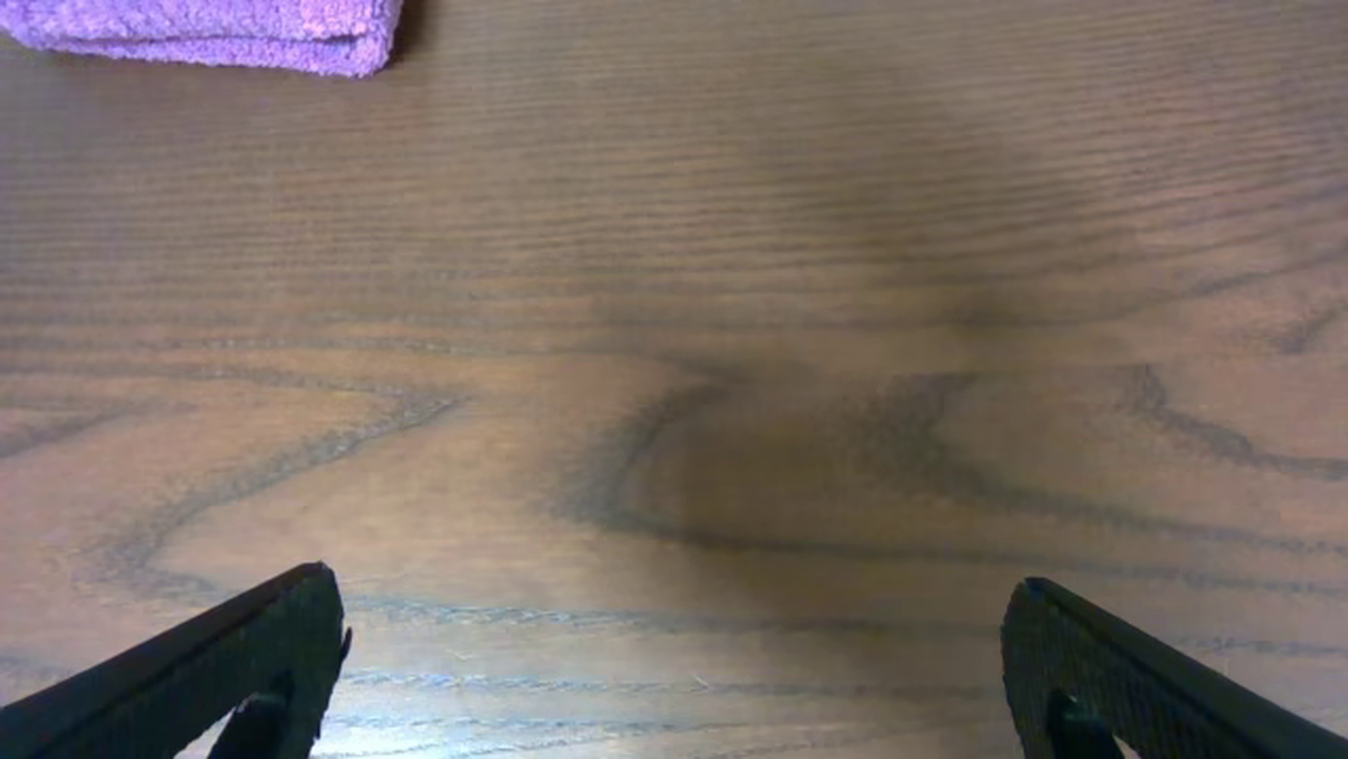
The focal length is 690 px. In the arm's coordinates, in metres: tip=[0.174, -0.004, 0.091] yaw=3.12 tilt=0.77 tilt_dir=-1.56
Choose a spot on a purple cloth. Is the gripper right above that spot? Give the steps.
Purple cloth: at (310, 34)
Going straight down, the gripper lands at: (680, 625)
Error right in the image ≈ -0.124 m
Error up in the image ≈ 0.185 m
Image right, in the arm's axes = (cos(yaw), sin(yaw)) = (cos(3.12), sin(3.12)) = (-1.000, 0.022)
Image up, in the arm's axes = (-sin(yaw), cos(yaw)) = (-0.022, -1.000)
Move = error right × image right + error up × image up = -0.124 × (-1.000, 0.022) + 0.185 × (-0.022, -1.000) = (0.120, -0.188) m
Goal = tip + move = (0.174, -0.004) + (0.120, -0.188) = (0.294, -0.192) m
Length of the move = √(0.120² + (-0.188)²) = 0.223 m
Lined up (within 0.02 m)? 0.223 ≥ 0.02, so no
